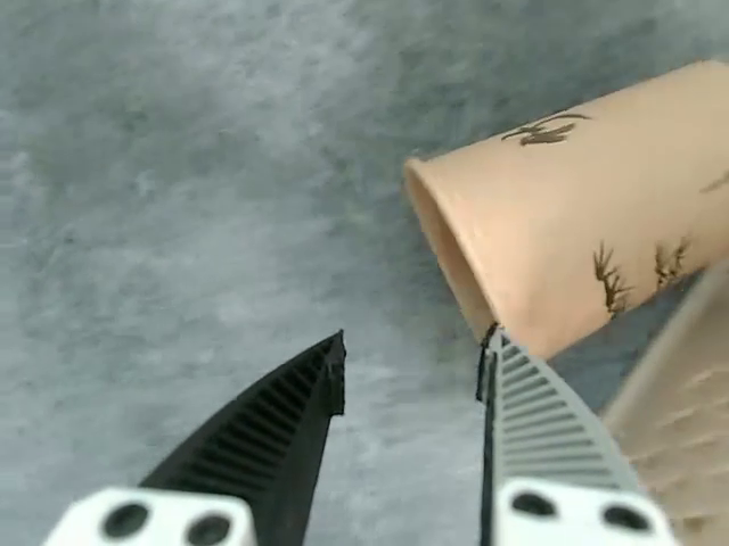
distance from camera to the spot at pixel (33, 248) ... 20.2 centimetres.
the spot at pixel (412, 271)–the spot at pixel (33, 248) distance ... 14.8 centimetres.
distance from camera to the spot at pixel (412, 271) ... 19.0 centimetres.
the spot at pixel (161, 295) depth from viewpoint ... 20.1 centimetres.
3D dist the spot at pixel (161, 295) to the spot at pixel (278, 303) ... 4.6 centimetres.
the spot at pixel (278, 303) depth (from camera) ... 19.7 centimetres.
